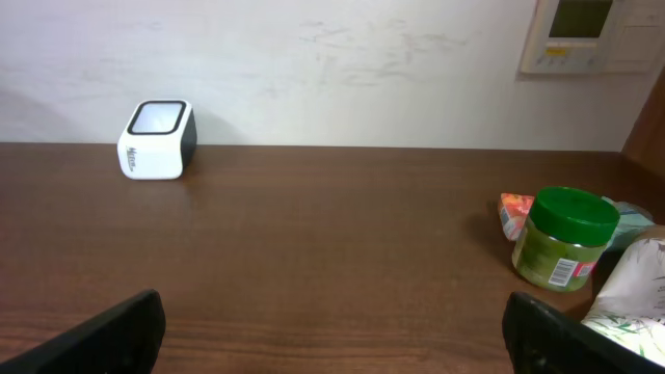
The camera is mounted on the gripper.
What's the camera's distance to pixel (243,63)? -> 22.4 in
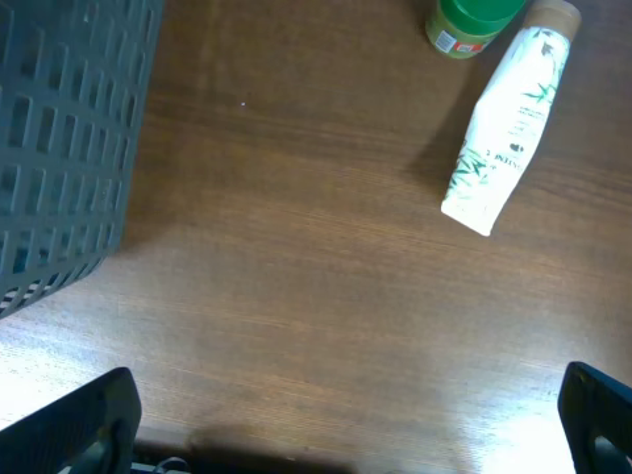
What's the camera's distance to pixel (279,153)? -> 16.6 in
